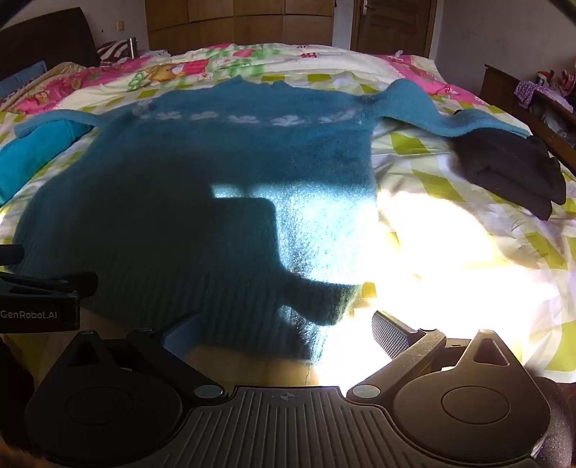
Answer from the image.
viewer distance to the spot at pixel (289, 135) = 339 millimeters
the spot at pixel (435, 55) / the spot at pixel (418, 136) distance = 2958 millimeters
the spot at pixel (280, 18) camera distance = 1598 millimeters
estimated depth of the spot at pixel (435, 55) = 2075 millimeters
